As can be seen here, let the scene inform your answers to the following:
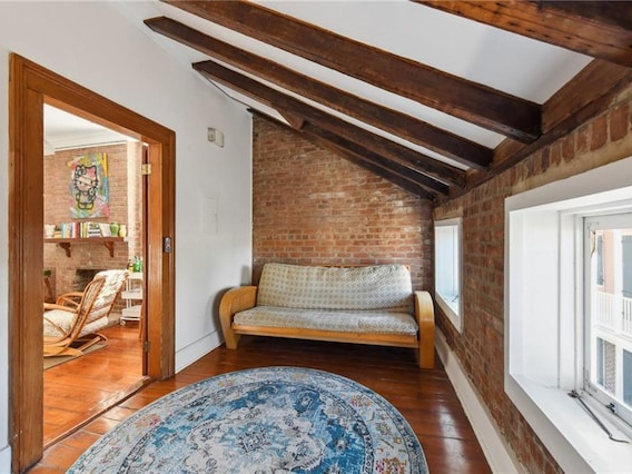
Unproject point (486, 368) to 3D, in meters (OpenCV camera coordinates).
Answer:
(0.97, 0.76, 1.72)

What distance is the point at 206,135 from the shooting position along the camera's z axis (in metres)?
3.01

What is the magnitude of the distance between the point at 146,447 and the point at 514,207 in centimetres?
224

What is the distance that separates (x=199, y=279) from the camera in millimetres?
2903

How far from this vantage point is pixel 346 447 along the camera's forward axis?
1.61m

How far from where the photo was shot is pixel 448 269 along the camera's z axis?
3473 millimetres

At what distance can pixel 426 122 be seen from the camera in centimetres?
169

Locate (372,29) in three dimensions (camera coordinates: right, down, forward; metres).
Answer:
(0.20, -0.77, 1.10)

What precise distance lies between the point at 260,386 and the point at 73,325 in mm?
2074

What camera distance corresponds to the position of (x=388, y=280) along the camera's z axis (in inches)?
133

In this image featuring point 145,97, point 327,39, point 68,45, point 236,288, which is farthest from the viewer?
point 236,288

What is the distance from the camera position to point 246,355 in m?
2.95

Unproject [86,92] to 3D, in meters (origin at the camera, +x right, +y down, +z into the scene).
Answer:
(-1.43, -0.89, 1.77)

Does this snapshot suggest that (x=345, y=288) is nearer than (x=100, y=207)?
Yes

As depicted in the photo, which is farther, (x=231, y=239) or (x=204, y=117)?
(x=231, y=239)

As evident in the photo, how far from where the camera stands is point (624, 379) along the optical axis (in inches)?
42.8

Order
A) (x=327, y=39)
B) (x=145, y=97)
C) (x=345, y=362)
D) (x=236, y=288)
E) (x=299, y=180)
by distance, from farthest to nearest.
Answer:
1. (x=299, y=180)
2. (x=236, y=288)
3. (x=345, y=362)
4. (x=145, y=97)
5. (x=327, y=39)

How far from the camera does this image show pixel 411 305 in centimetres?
327

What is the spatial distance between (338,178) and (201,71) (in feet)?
6.48

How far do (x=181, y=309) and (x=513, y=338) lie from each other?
2.48 metres

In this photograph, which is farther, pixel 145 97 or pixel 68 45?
pixel 145 97

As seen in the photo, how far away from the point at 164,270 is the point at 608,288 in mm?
2684

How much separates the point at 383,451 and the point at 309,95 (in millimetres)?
2096
